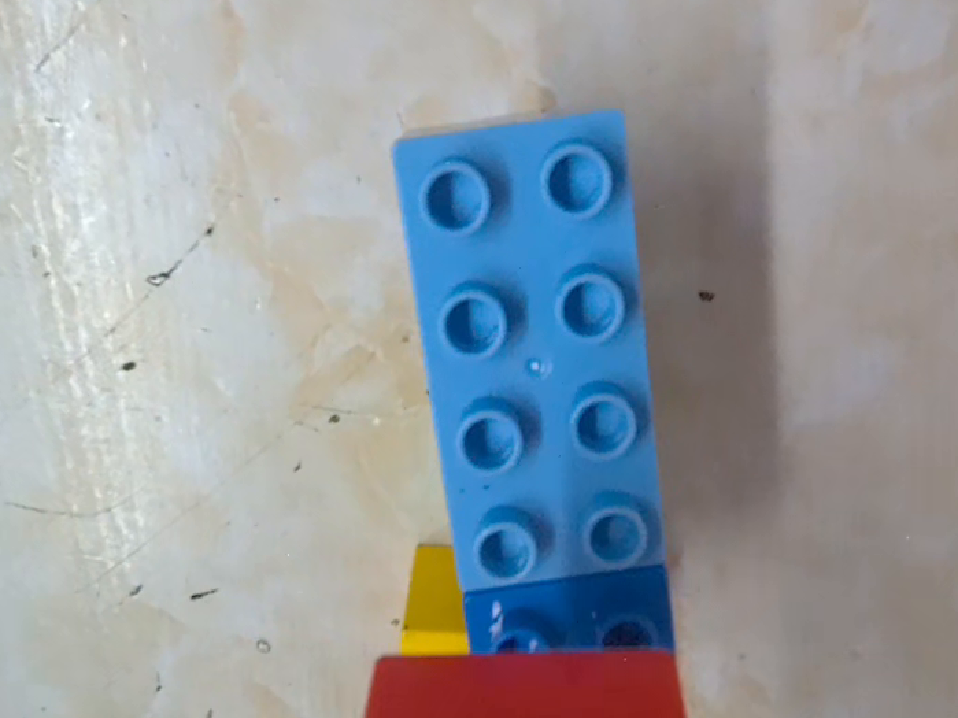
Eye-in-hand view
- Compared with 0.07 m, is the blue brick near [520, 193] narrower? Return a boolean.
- True
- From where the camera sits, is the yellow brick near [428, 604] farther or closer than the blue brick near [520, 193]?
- Farther
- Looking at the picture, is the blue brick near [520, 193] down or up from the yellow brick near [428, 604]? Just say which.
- Up
